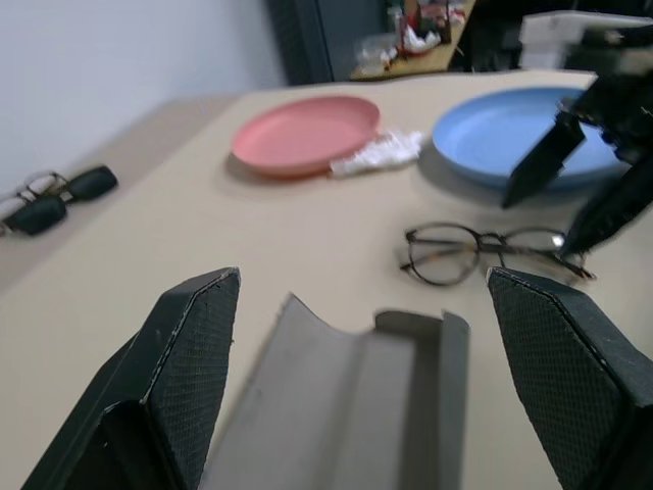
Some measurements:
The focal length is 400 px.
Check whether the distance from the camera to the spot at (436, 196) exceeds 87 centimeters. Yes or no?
no
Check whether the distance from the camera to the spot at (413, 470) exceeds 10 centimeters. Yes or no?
yes
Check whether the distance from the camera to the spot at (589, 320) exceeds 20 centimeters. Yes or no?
no
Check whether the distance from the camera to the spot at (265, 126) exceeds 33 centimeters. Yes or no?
yes
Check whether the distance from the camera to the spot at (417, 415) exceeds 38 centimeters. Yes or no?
no
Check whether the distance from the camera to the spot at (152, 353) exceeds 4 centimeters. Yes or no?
yes
